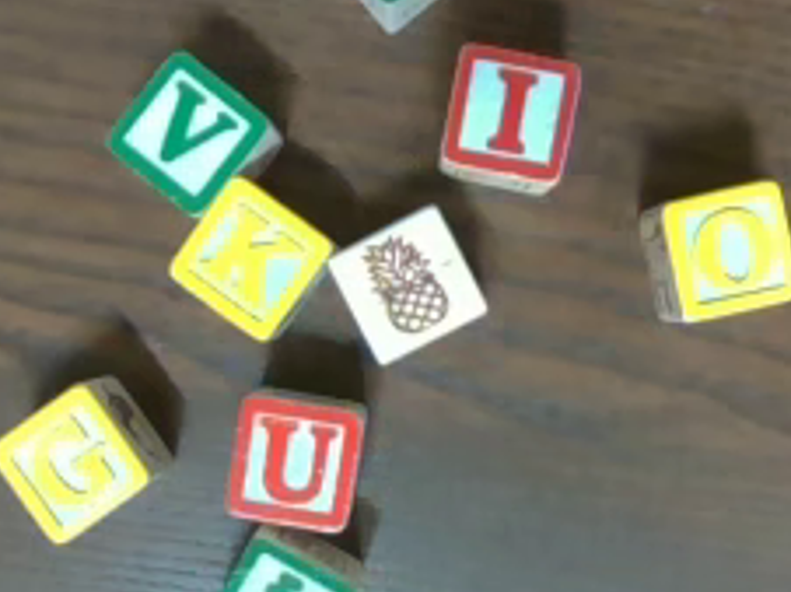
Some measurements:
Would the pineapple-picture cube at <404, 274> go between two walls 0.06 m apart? yes
